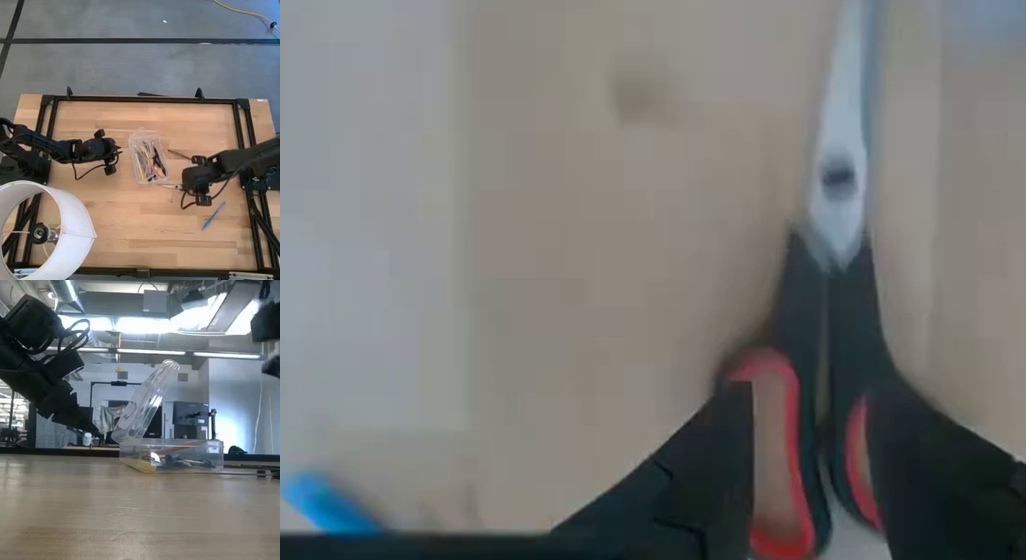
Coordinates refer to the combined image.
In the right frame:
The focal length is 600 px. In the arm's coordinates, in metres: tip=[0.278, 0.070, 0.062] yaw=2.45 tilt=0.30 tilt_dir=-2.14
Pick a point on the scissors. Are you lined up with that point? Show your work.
Scissors: pixel (813, 380)
Going straight down, the gripper lands at: (788, 366)
Offset right in the picture ~ 0.007 m
Offset up in the picture ~ -0.004 m
Picture right, in the arm's axes = (cos(yaw), sin(yaw)) = (cos(2.45), sin(2.45)) = (-0.770, 0.638)
Picture up, in the arm's axes = (-sin(yaw), cos(yaw)) = (-0.638, -0.770)
Move = offset right * picture right + offset up * picture up = 0.007 * (-0.770, 0.638) + (-0.004) * (-0.638, -0.770) = (-0.003, 0.008) m
Target = tip + move = (0.278, 0.070) + (-0.003, 0.008) = (0.275, 0.078) m
Length of the move = sqrt((-0.003)**2 + 0.008**2) = 0.009 m
Lined up (within 0.02 m)? 0.009 < 0.02, so yes
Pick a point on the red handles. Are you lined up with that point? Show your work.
Red handles: pixel (782, 466)
Going straight down, the gripper lands at: (788, 366)
Offset right in the picture ~ -0.002 m
Offset up in the picture ~ -0.030 m
Picture right, in the arm's axes = (cos(yaw), sin(yaw)) = (cos(2.45), sin(2.45)) = (-0.770, 0.638)
Picture up, in the arm's axes = (-sin(yaw), cos(yaw)) = (-0.638, -0.770)
Move = offset right * picture right + offset up * picture up = -0.002 * (-0.770, 0.638) + (-0.030) * (-0.638, -0.770) = (0.021, 0.022) m
Target = tip + move = (0.278, 0.070) + (0.021, 0.022) = (0.299, 0.092) m
Length of the move = sqrt(0.021**2 + 0.022**2) = 0.030 m
Lined up (within 0.02 m)? 0.030 >= 0.02, so no
